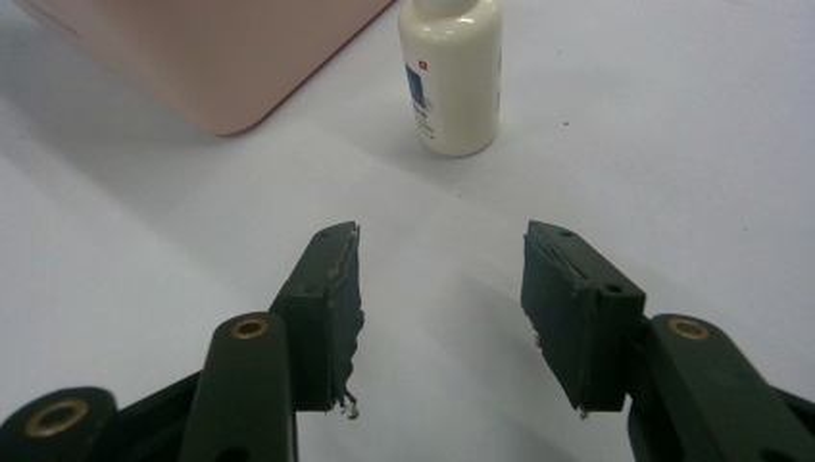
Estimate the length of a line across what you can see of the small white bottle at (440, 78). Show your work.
Real size ≈ 3.0 cm
Edges: (408, 78), (500, 78)
Apparent size = 500 - 408 = 92 px
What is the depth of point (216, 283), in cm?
15.0
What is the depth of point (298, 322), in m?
0.071
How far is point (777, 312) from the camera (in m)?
0.115
